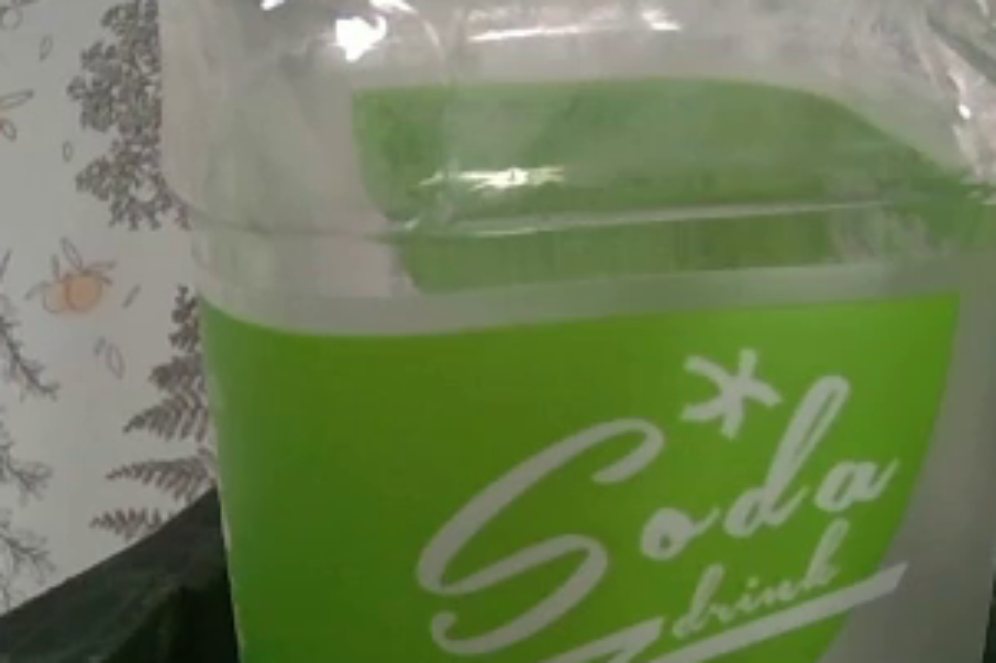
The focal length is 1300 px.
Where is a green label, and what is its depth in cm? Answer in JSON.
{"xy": [529, 542], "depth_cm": 7.0}
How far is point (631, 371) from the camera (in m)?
0.068
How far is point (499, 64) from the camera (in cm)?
7.7
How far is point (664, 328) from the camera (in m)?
0.068
